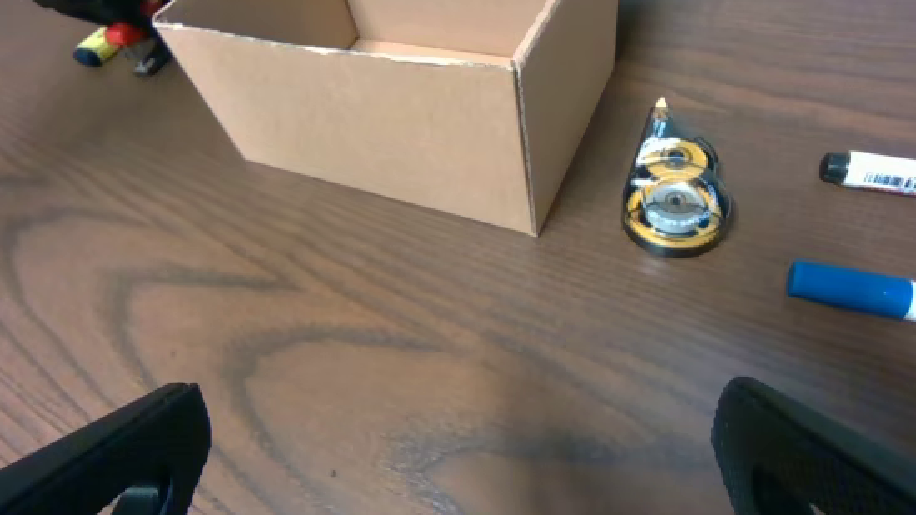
the black cap located at column 835, row 160 distance along gripper axis - 16.1 cm
the blue cap located at column 846, row 289 ahead of fingertips along the approach axis - 10.6 cm
forward gap from the jaw tips along the gripper's axis to the blue-capped whiteboard marker located at column 880, row 294 - 10.1 cm
fingertip-to-blue-capped whiteboard marker located at column 880, row 294 lateral offset - right by 15.9 cm
